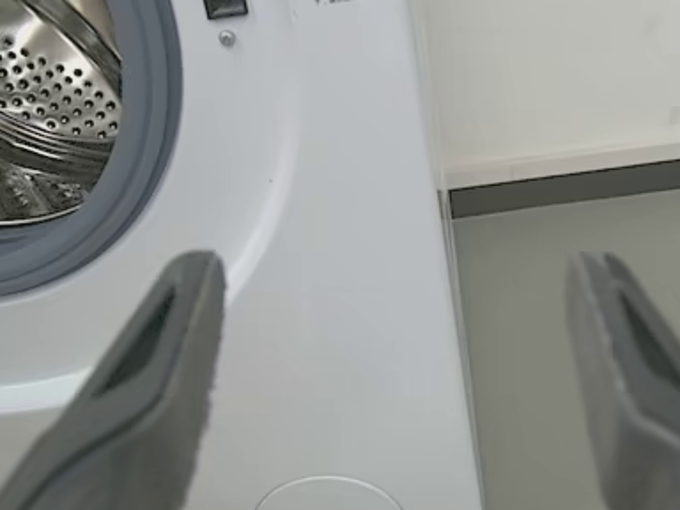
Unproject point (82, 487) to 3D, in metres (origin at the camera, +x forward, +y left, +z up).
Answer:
(0.080, 0.023, -0.021)

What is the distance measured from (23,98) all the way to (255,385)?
46.8 cm

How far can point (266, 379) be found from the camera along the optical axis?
22.72 inches

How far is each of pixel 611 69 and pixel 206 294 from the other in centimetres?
102.3

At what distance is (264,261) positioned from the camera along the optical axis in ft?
1.734

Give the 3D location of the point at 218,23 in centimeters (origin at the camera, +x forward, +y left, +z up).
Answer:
(47.4, 6.6, 12.6)

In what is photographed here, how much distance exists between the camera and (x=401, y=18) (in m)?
0.444

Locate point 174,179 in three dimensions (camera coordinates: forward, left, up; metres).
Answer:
(0.526, 0.099, 0.046)

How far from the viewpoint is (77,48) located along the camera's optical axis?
86.7cm

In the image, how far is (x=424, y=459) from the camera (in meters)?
0.607

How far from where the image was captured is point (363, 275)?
52.9cm

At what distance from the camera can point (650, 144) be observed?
108.2 centimetres

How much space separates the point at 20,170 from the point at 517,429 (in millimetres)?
531

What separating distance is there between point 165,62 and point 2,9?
0.448 meters

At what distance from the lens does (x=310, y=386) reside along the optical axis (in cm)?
57.7

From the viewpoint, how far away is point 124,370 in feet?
0.316

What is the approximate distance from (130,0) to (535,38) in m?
0.672
